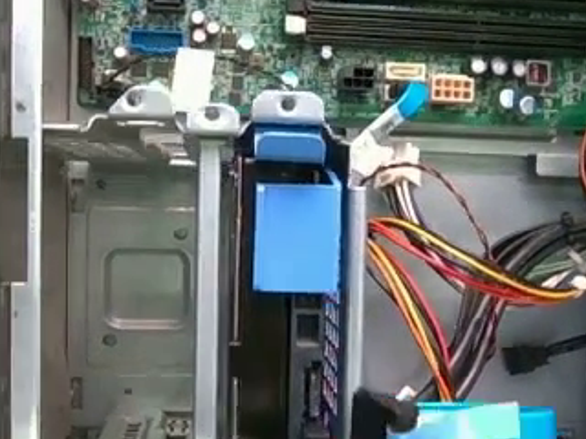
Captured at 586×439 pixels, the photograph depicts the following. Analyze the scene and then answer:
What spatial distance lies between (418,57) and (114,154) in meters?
0.138

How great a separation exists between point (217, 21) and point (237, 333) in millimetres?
173

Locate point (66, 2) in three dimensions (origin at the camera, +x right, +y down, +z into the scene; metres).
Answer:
(-0.091, -0.087, 0.292)

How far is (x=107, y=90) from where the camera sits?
0.998 ft

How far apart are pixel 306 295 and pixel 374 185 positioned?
0.148 m

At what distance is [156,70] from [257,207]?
0.153 meters

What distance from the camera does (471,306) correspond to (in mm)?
283

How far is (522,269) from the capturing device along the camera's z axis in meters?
0.291

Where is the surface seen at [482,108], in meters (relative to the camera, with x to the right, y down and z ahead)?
(0.084, -0.049, 0.321)

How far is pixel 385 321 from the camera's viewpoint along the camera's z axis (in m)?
0.330

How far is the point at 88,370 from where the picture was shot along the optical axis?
1.050ft

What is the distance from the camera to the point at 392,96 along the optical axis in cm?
30.8

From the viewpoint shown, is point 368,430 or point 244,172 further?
point 244,172

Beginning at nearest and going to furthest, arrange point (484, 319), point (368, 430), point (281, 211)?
1. point (368, 430)
2. point (281, 211)
3. point (484, 319)

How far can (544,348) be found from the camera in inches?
13.32

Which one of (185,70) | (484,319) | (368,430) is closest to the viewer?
(368,430)

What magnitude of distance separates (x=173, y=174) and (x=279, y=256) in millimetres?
158

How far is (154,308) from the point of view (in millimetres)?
323

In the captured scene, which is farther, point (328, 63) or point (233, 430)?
point (328, 63)

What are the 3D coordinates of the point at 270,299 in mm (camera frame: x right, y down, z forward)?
(-6, 20, 178)

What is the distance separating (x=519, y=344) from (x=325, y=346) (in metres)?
0.189

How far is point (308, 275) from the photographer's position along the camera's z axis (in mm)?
175

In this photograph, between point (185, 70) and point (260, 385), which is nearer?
point (260, 385)
